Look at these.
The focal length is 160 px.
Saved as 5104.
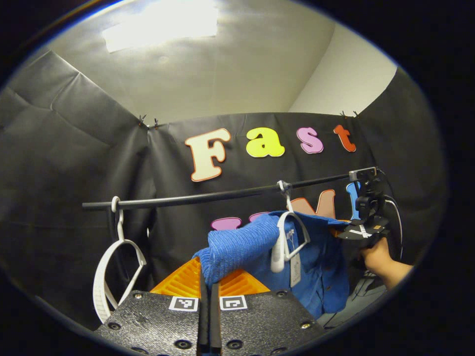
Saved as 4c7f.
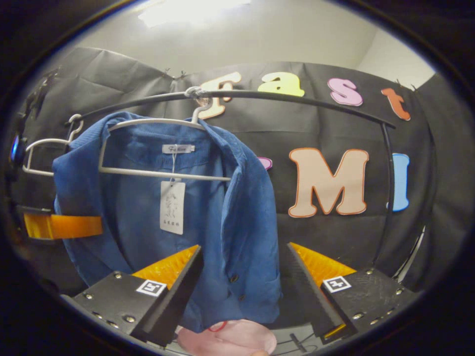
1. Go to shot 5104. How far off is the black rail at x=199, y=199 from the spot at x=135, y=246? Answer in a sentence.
In the real scene, the spot at x=135, y=246 and the black rail at x=199, y=199 are separated by 8.3 inches, point to point.
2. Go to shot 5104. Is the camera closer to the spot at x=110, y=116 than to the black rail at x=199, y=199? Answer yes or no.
No.
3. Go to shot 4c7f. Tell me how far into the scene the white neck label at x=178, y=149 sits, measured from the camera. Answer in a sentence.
The camera sees the white neck label at x=178, y=149 at a depth of 9.5 inches.
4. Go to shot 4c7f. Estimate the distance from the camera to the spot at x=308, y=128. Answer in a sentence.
Along the camera's viewing axis, the spot at x=308, y=128 is 23.2 inches out.
